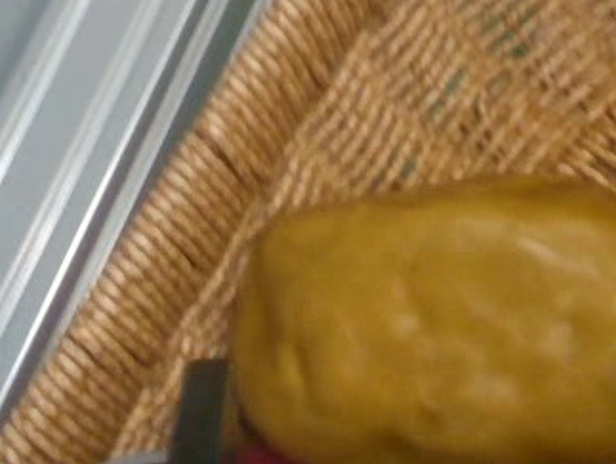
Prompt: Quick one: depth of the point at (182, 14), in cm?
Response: 44.0 cm

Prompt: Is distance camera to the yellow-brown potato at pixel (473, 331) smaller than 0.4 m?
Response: yes

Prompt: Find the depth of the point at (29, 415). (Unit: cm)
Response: 21.8 cm

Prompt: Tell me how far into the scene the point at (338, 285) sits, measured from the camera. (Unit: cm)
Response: 21.3 cm

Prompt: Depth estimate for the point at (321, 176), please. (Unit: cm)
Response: 24.9 cm

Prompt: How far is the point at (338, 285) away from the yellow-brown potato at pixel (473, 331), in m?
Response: 0.026 m

